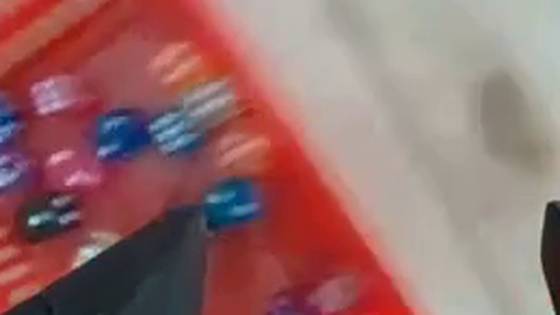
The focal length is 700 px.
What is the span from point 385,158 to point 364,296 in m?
0.044

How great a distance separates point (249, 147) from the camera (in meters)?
0.217

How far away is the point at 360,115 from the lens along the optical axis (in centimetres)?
22.8

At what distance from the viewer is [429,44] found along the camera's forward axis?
0.734 ft

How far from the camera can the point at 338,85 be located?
22.8cm

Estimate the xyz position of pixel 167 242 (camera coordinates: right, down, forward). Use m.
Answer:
(-0.014, 0.011, 0.091)

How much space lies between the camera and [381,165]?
8.96 inches

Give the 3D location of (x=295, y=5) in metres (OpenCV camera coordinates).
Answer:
(0.005, -0.050, 0.229)

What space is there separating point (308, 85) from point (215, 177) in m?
0.042

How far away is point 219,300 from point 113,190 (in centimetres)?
4.9

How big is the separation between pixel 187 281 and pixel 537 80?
16.2 cm

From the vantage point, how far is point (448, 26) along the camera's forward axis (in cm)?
22.3

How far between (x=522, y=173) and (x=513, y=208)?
11mm

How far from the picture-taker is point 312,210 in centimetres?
22.6

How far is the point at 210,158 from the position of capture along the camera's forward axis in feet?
0.739

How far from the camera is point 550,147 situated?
220 mm

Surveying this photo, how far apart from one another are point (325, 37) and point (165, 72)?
5.3cm

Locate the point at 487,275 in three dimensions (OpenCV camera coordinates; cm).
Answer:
(6.7, 3.7, 22.4)
